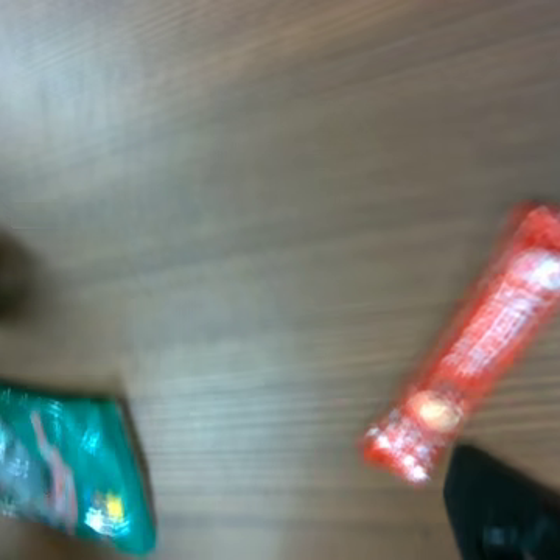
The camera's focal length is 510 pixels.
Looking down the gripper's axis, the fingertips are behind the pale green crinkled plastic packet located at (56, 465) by 20.2 cm.
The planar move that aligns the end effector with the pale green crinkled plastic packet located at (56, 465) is 11.2 cm to the left and 20.4 cm down.
